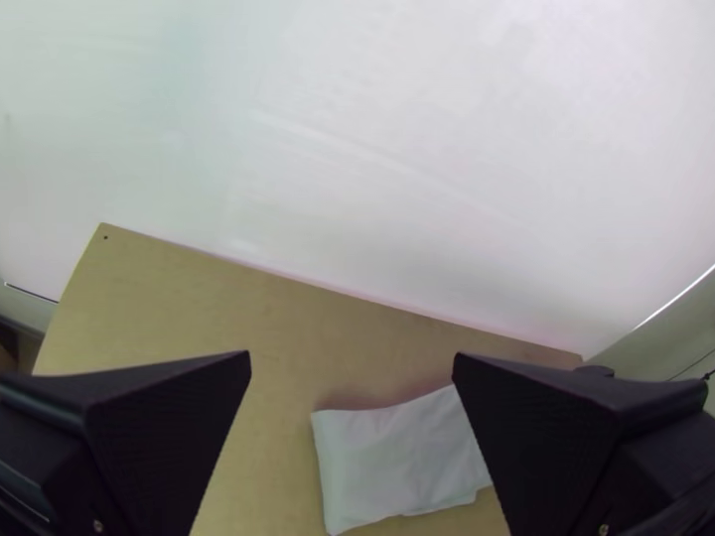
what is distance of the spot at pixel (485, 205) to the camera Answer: Around 18.4 inches.
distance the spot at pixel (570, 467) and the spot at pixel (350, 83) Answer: Around 14.6 inches.
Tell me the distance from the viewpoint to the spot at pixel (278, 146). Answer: Around 15.2 inches.
